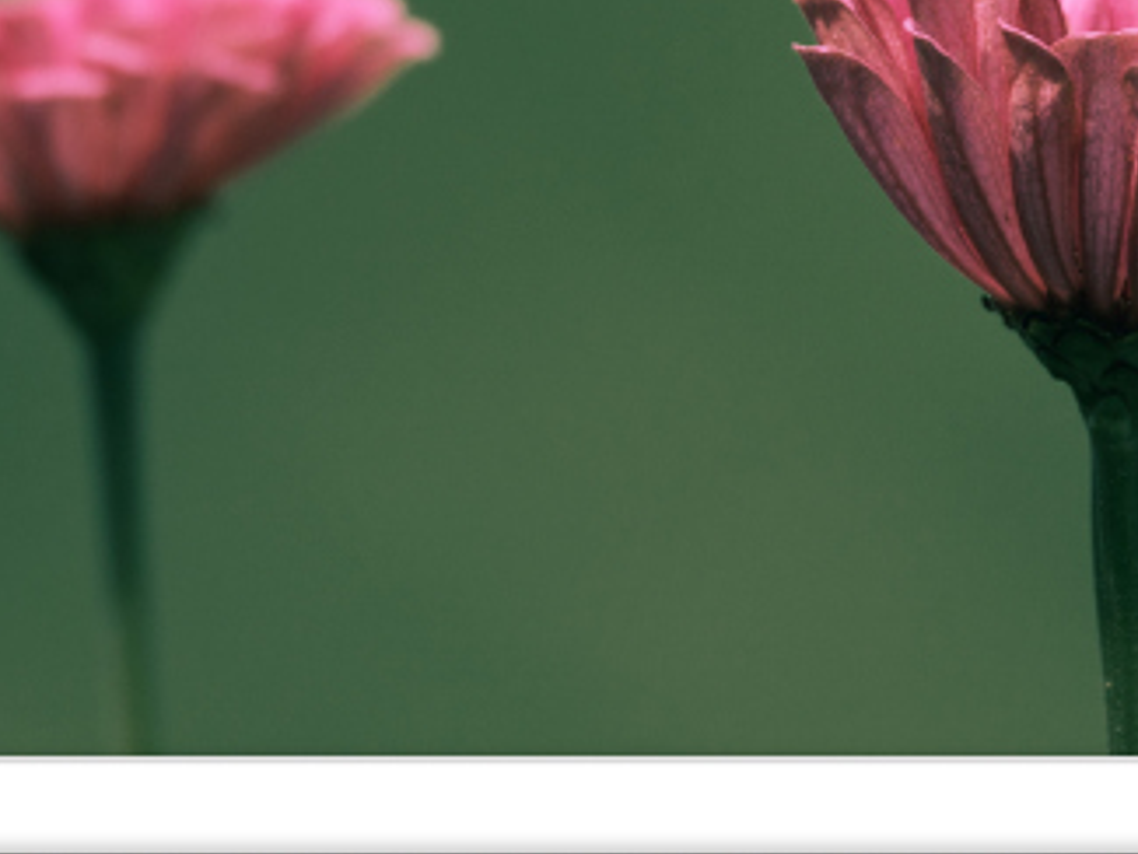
Along the viewing direction, how far away is the surface at (985, 26)? (in centimetres)
Answer: 28cm
Measure how far the flower petal located at (1045, 162) and the thin stem located at (117, 400) are from each other. (in centimetres)
Answer: 12cm
Tell me which of the flower petal located at (1045, 162) and the thin stem located at (117, 400) is more distant from the lens.
Answer: The thin stem
What's the depth to the surface at (43, 229)? (in centimetres)
Answer: 36cm
Distance from the surface at (99, 103) to the surface at (985, 26)? (in centimetres)
Answer: 11cm
Let me know whether the surface at (99, 103) is farther from the camera than 19cm.
Answer: Yes
